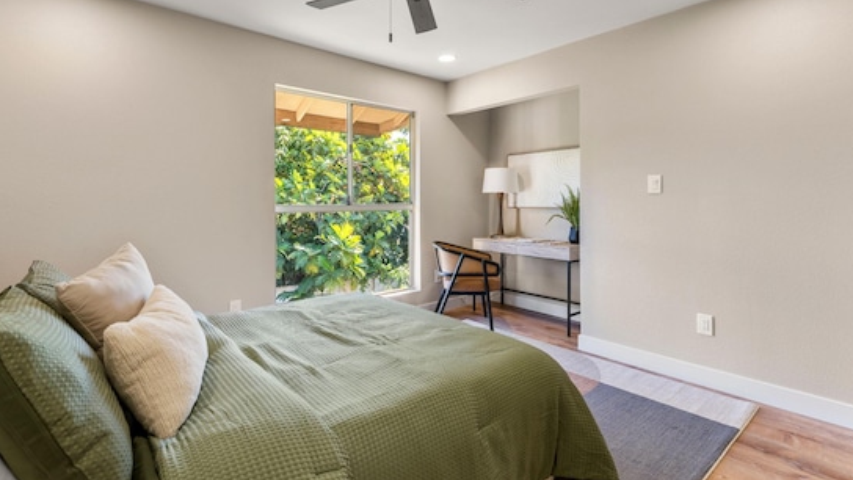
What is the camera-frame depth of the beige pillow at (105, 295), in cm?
128.0
